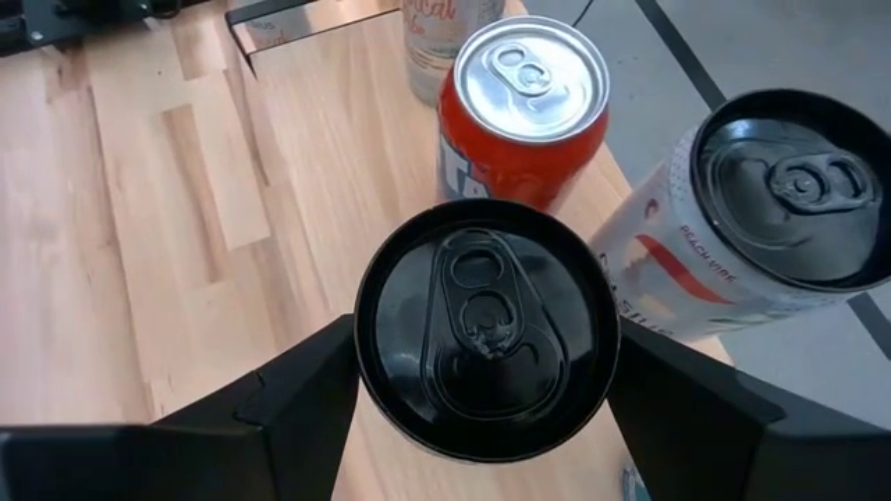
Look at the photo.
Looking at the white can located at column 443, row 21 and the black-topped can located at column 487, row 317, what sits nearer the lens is the black-topped can.
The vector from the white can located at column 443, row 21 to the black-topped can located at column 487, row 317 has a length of 18.7 centimeters.
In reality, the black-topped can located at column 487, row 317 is 5.6 centimeters wide.
